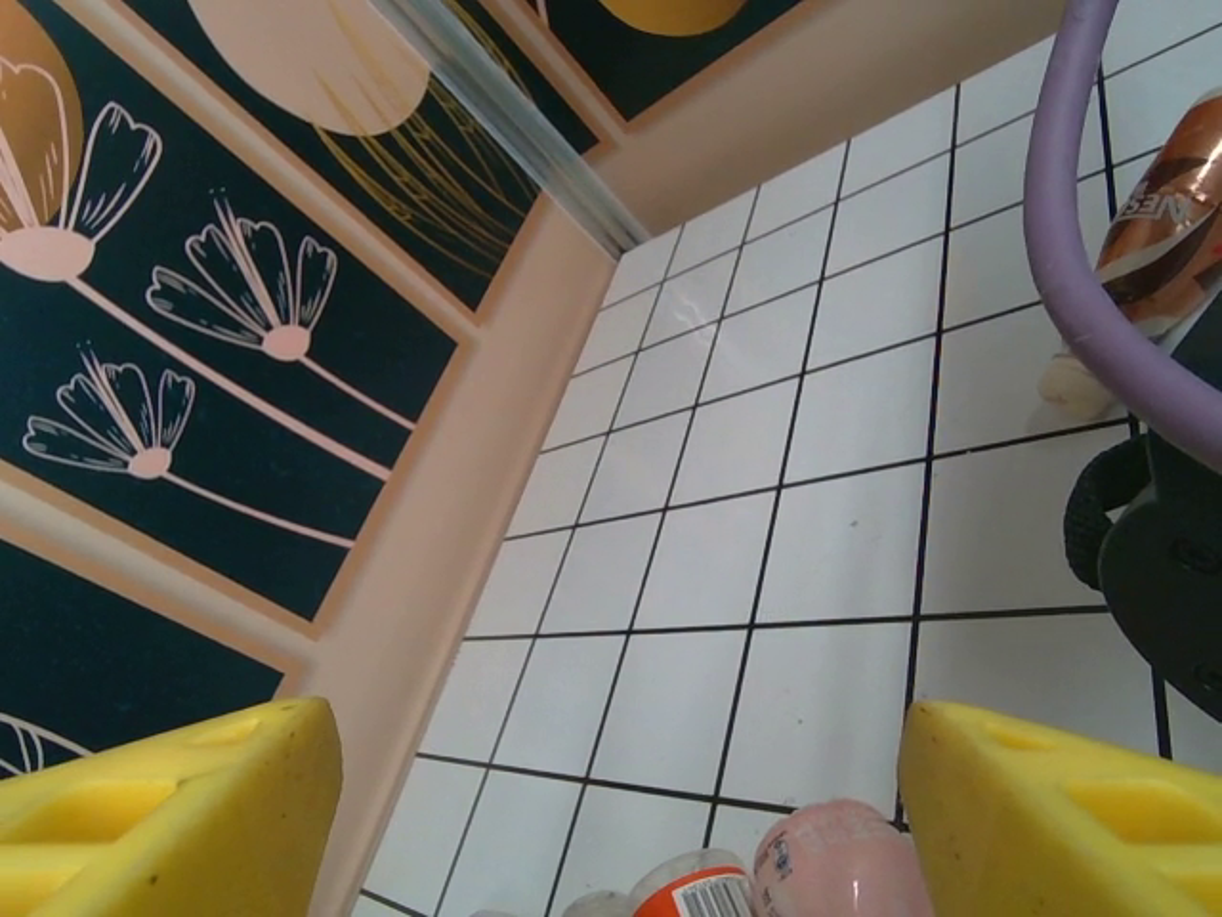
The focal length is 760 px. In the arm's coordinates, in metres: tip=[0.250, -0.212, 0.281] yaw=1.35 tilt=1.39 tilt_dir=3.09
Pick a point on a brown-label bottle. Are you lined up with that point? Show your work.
Brown-label bottle: at (1169, 191)
Going straight down, the gripper lands: below the picture
Gap right in the picture ≈ 0.166 m
Gap up in the picture ≈ 0.306 m
Picture right, in the arm's axes = (cos(yaw), sin(yaw)) = (cos(1.35), sin(1.35)) = (0.219, 0.976)
Picture up, in the arm's axes = (-sin(yaw), cos(yaw)) = (-0.976, 0.219)
Move = gap right * picture right + gap up * picture up = 0.166 * (0.219, 0.976) + 0.306 * (-0.976, 0.219) = (-0.262, 0.229) m
Goal = tip + move = (0.250, -0.212) + (-0.262, 0.229) = (-0.012, 0.017) m
Distance to move = sqrt((-0.262)^2 + 0.229^2) = 0.348 m
Lined up (within 0.02 m)? 0.348 >= 0.02, so no
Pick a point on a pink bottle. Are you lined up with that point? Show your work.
Pink bottle: at (831, 870)
Going straight down, the gripper lands: below the picture
Gap right in the picture ≈ -0.075 m
Gap up in the picture ≈ 0.062 m
Picture right, in the arm's axes = (cos(yaw), sin(yaw)) = (cos(1.35), sin(1.35)) = (0.219, 0.976)
Picture up, in the arm's axes = (-sin(yaw), cos(yaw)) = (-0.976, 0.219)
Move = gap right * picture right + gap up * picture up = -0.075 * (0.219, 0.976) + 0.062 * (-0.976, 0.219) = (-0.077, -0.060) m
Goal = tip + move = (0.250, -0.212) + (-0.077, -0.060) = (0.173, -0.272) m
Distance to move = sqrt((-0.077)^2 + (-0.060)^2) = 0.098 m
Lined up (within 0.02 m)? 0.098 >= 0.02, so no
